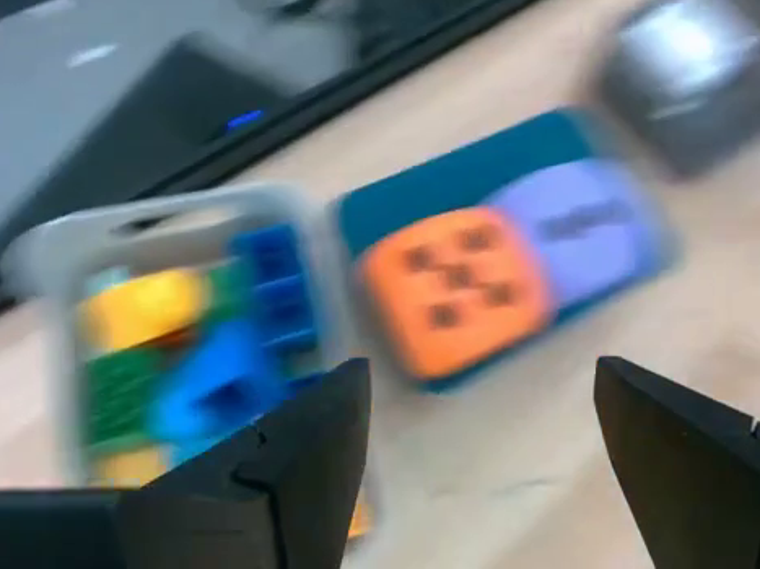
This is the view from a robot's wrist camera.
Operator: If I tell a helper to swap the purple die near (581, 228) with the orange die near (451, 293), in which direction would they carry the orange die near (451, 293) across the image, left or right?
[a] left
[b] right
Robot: b
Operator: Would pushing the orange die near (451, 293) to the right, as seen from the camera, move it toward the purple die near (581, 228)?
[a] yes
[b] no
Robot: a
